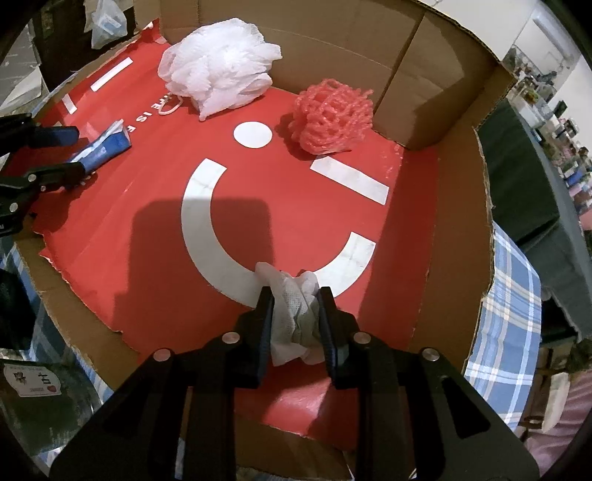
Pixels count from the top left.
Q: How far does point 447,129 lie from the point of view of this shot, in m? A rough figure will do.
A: 0.16 meters
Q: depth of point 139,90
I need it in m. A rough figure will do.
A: 0.17 meters
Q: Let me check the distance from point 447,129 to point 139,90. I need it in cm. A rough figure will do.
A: 32 centimeters
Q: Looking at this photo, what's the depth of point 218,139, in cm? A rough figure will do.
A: 17 centimeters
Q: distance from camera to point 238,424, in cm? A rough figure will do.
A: 9 centimeters
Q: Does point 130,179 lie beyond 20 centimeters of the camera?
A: No
